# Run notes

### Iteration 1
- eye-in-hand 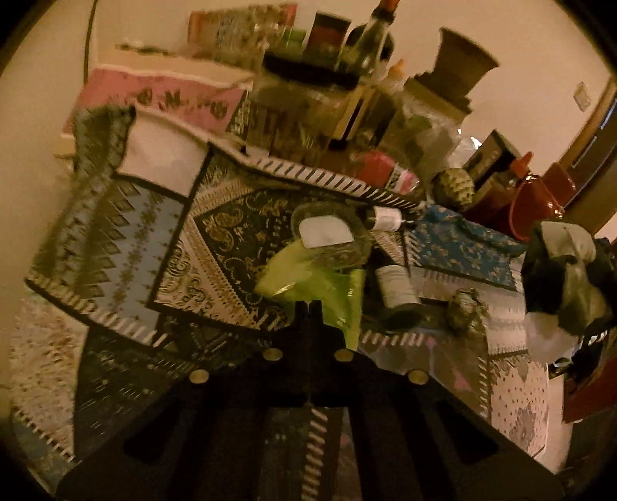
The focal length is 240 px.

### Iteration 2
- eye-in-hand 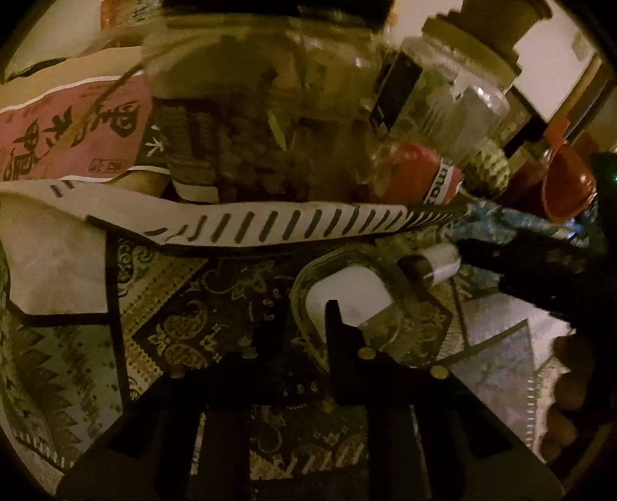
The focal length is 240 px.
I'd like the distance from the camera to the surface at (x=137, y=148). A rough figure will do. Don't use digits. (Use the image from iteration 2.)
four inches

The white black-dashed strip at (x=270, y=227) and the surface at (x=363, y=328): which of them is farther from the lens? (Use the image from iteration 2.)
the surface at (x=363, y=328)

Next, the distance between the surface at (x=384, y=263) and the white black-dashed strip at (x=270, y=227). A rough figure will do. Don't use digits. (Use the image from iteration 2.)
four inches

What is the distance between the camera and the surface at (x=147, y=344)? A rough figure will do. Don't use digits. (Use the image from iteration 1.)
six inches

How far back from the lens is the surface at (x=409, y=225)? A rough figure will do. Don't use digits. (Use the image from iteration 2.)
six inches

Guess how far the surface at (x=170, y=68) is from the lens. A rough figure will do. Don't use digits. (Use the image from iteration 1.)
nine inches

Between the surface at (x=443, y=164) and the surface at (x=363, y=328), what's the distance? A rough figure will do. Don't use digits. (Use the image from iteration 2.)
five inches

